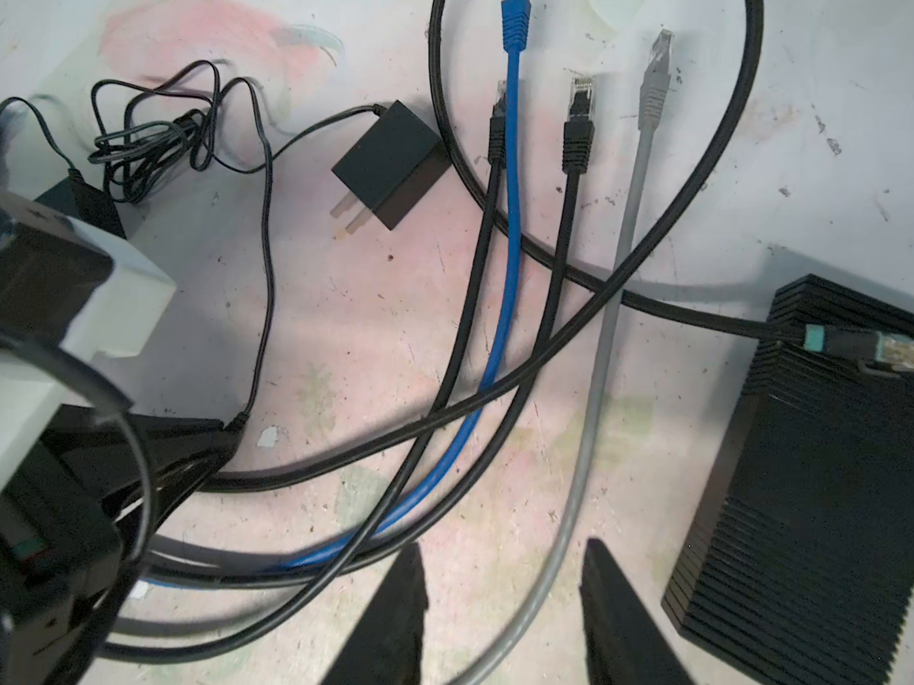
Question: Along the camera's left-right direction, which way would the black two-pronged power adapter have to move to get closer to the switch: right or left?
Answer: right

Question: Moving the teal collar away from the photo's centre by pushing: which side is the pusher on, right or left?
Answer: left

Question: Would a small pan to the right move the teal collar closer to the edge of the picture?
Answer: no

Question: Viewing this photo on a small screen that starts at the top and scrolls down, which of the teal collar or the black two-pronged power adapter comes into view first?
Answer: the black two-pronged power adapter

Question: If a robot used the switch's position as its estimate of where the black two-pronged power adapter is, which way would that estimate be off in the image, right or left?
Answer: right

